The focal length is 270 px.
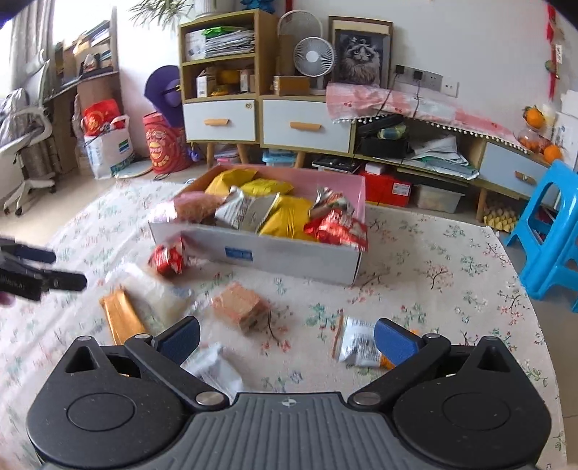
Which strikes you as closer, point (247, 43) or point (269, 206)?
point (269, 206)

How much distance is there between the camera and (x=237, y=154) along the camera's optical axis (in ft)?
3.884

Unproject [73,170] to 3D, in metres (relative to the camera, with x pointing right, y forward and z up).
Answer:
(-1.812, 1.606, 0.711)

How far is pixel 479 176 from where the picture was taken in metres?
0.860

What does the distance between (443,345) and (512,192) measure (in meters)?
1.213

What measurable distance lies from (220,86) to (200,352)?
1.240 meters

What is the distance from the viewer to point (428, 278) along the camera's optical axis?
11.30 inches

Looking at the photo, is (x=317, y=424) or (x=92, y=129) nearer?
(x=317, y=424)

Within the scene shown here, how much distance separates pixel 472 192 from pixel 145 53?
1.986 m

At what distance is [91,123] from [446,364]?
1.843 meters

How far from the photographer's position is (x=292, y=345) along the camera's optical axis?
0.725 feet

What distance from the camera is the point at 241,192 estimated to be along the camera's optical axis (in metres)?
0.325

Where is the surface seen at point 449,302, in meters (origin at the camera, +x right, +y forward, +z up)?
(0.177, 0.257, -0.052)

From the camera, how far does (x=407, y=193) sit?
3.377ft

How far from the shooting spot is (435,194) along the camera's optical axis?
1.009 m

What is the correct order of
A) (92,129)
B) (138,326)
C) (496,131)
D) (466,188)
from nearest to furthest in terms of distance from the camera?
(138,326) → (496,131) → (466,188) → (92,129)

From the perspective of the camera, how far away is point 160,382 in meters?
0.062

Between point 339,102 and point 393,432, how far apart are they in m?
1.046

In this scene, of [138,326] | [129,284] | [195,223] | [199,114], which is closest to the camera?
[138,326]

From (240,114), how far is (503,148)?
3.589 feet

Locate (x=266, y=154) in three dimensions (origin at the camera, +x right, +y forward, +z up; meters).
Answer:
(-0.111, 1.173, 0.463)

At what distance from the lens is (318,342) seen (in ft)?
0.735

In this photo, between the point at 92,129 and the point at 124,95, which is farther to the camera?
the point at 124,95
